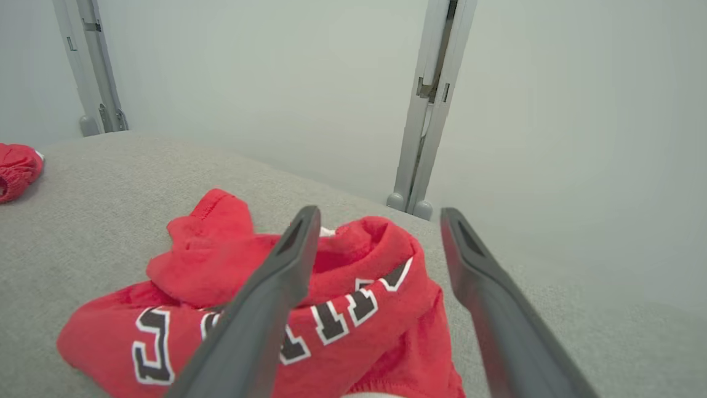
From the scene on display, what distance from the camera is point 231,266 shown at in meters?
0.187

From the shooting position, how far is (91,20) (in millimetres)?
837

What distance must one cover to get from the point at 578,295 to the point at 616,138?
337 millimetres

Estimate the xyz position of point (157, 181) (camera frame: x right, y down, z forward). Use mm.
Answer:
(-253, -22, 398)

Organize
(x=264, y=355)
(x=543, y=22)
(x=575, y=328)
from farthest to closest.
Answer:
(x=543, y=22) > (x=575, y=328) > (x=264, y=355)

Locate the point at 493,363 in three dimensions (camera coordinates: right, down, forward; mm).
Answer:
(31, 36, 65)

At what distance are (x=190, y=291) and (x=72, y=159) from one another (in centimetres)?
41.0

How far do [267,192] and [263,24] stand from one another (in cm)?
46.9

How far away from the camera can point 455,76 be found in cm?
55.1

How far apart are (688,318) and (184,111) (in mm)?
1113

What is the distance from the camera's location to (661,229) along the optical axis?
505 mm

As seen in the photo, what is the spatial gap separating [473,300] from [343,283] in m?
0.076

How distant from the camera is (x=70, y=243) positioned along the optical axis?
288mm

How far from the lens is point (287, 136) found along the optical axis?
30.47 inches

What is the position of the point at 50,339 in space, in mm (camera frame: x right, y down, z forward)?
(-213, 99, 213)

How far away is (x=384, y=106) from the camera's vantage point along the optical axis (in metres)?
0.633

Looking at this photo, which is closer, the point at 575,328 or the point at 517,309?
the point at 517,309

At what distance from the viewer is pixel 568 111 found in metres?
0.494

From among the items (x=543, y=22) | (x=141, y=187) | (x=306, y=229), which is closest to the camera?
(x=306, y=229)

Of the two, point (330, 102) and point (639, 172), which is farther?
point (330, 102)

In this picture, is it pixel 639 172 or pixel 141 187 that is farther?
pixel 639 172

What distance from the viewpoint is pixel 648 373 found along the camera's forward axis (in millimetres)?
233

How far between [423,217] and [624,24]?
0.491 m
